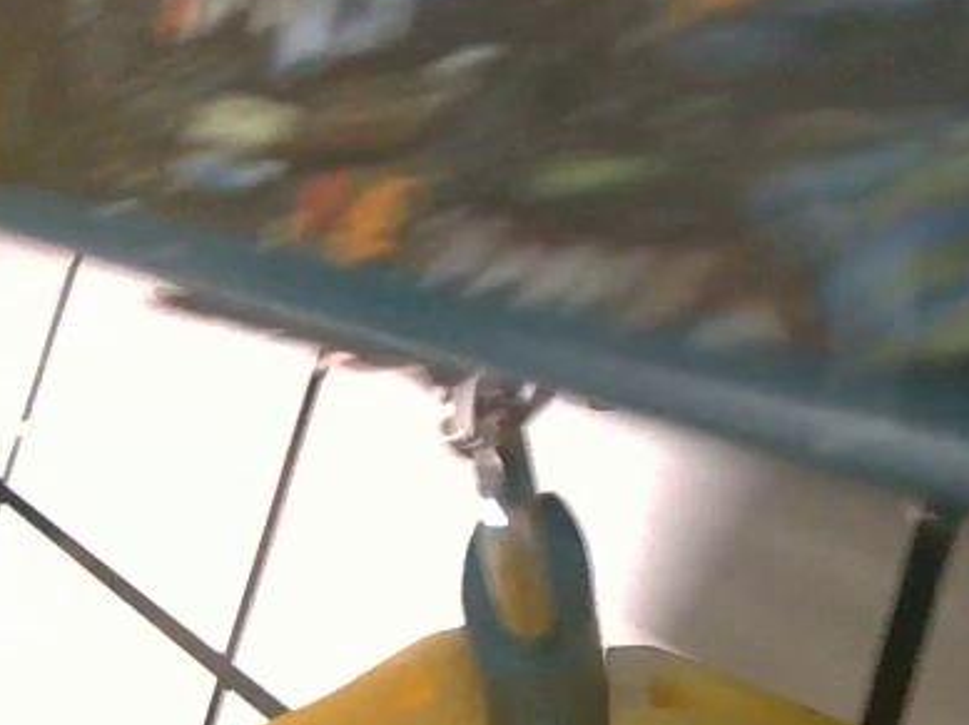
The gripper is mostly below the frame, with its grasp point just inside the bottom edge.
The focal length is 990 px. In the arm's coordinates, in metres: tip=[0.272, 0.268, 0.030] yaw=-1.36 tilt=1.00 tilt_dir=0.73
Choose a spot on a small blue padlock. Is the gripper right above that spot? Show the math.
Small blue padlock: pixel (539, 656)
Going straight down, the gripper lands at: (675, 698)
Offset right in the image ~ 0.007 m (measured parallel to the ground, though from here the point appears left of the landing spot)
Offset up in the image ~ 0.004 m
Image right, in the arm's axes = (cos(yaw), sin(yaw)) = (cos(-1.36), sin(-1.36)) = (0.209, -0.978)
Image up, in the arm's axes = (-sin(yaw), cos(yaw)) = (0.978, 0.209)
Move = offset right * image right + offset up * image up = 0.007 * (0.209, -0.978) + 0.004 * (0.978, 0.209) = (0.005, -0.006) m
Goal = tip + move = (0.272, 0.268) + (0.005, -0.006) = (0.277, 0.262) m
Length of the move = sqrt(0.005**2 + (-0.006)**2) = 0.008 m
Lined up (within 0.02 m)? 0.008 < 0.02, so yes
